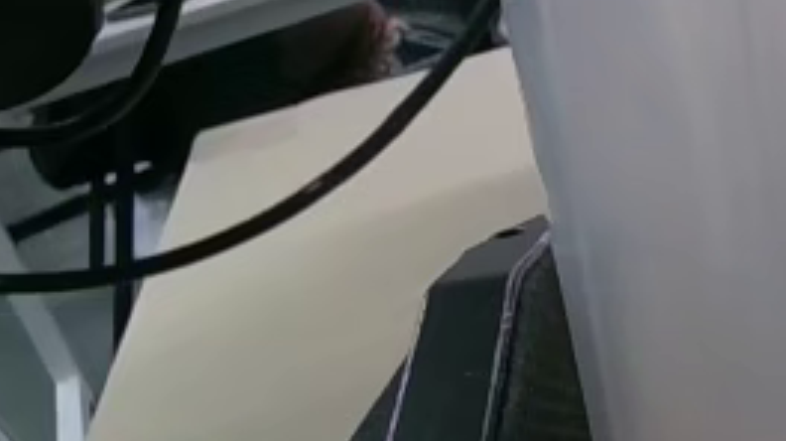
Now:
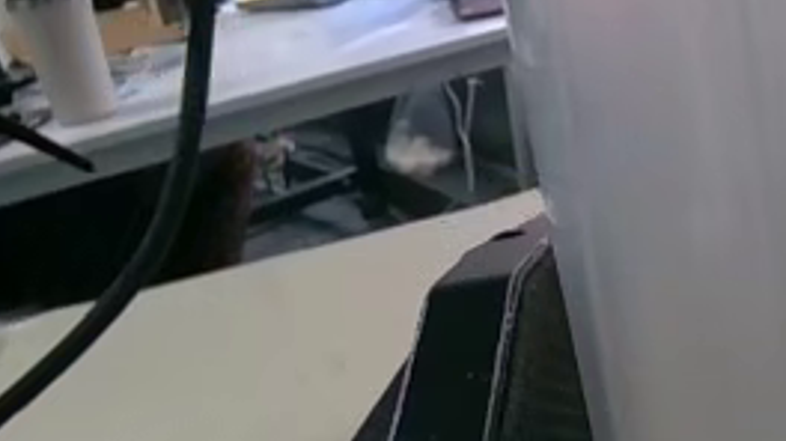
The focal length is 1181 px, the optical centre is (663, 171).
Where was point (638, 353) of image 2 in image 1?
moved
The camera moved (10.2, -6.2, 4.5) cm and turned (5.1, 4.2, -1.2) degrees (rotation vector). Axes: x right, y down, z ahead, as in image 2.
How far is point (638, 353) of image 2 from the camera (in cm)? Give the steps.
Match in image 1: it moved, so can't triangulate
Depth ≈ 8.1 cm
